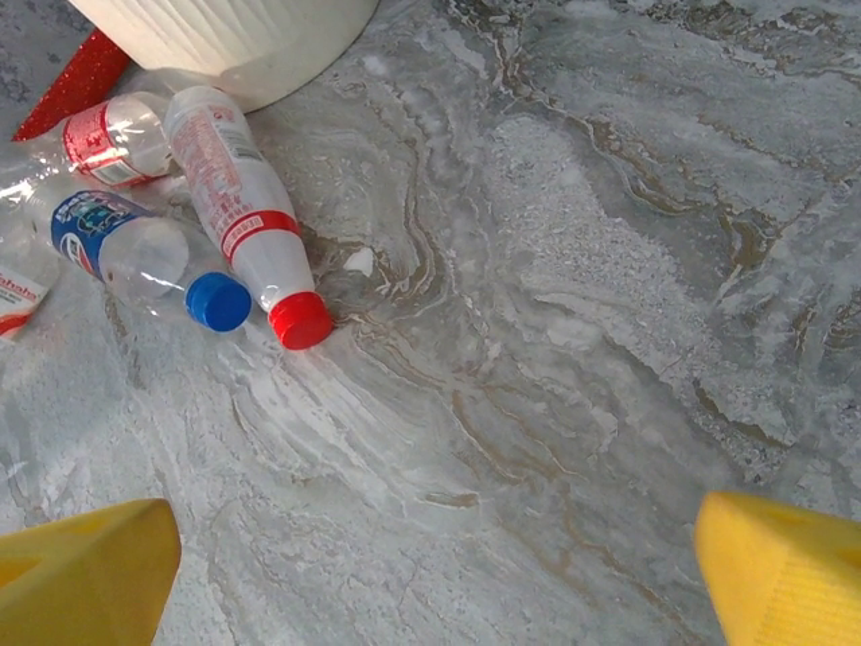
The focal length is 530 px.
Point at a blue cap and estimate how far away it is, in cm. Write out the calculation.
Location: (217, 299)
Endpoints: (191, 284), (244, 320)
Apparent size = sqrt((244 - 191)^2 + (320 - 284)^2) = 64 px
True size: about 3.4 cm
Distance from the camera = focal length * true size / apparent size = 530 * 3.4 / 64 = 28.2 cm
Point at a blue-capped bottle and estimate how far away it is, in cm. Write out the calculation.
Location: (159, 265)
Endpoints: (118, 297), (154, 217)
Apparent size = sqrt((154 - 118)^2 + (297 - 217)^2) = 88 px
True size: about 5.4 cm
Distance from the camera = focal length * true size / apparent size = 530 * 5.4 / 88 = 32.5 cm
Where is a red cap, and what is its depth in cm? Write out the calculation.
Location: (300, 319)
Endpoints: (276, 333), (326, 308)
Apparent size = sqrt((326 - 276)^2 + (333 - 308)^2) = 56 px
True size: about 3.0 cm
Distance from the camera = focal length * true size / apparent size = 530 * 3.0 / 56 = 28.4 cm
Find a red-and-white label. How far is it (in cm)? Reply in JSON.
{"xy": [94, 154], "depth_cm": 39.7}
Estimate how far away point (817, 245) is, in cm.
21.9
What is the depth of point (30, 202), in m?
0.379
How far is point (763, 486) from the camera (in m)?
0.189
